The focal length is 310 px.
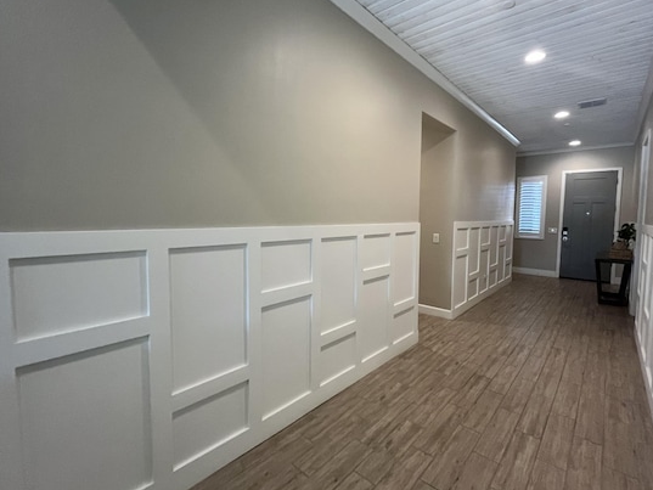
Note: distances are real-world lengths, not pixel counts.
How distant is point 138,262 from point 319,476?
1.35 metres

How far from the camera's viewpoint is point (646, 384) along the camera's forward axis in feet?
7.69

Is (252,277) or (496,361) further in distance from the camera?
(496,361)

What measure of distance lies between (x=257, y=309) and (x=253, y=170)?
746mm

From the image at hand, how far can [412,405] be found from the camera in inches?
85.3

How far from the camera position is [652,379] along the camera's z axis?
2142mm

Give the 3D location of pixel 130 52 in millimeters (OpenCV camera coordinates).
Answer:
(-757, -746, 1183)

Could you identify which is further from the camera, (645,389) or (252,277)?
(645,389)

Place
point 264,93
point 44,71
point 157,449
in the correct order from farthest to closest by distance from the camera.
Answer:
point 264,93 > point 157,449 > point 44,71

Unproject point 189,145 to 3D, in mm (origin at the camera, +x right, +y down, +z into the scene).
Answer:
(-614, -448, 1373)

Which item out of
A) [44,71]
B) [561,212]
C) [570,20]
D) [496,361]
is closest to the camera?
[44,71]

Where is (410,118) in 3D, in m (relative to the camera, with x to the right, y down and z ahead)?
(0.77, -1.17, 2.79)

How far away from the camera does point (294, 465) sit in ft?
5.39

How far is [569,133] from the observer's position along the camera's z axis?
17.2 feet

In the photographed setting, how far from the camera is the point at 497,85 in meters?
3.43

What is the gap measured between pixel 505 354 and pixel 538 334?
834mm

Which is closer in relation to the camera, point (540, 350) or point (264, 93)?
point (264, 93)

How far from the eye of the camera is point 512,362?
278 cm

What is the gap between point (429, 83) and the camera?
3082 millimetres

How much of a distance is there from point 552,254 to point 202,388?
763cm

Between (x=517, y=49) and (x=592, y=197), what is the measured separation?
17.2 feet

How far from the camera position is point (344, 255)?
224 cm

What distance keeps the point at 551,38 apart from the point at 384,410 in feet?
10.5
